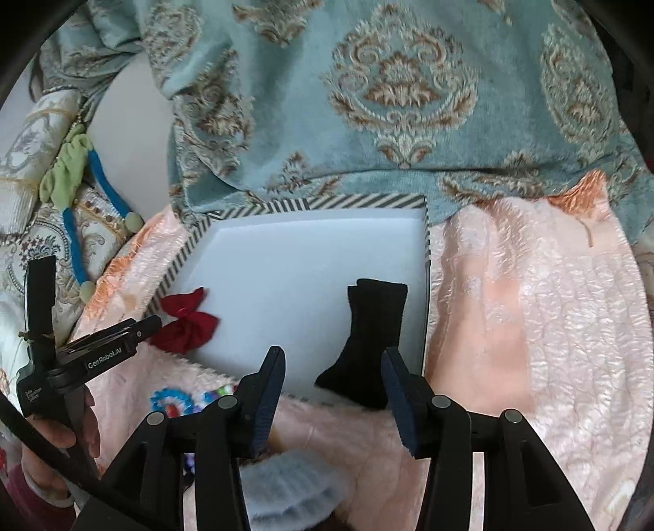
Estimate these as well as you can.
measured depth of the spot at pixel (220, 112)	0.34 m.
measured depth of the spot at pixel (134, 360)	0.27 m.
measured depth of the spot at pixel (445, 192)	0.28 m.
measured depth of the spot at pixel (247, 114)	0.31 m.
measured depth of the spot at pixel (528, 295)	0.19 m.
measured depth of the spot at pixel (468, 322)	0.17 m.
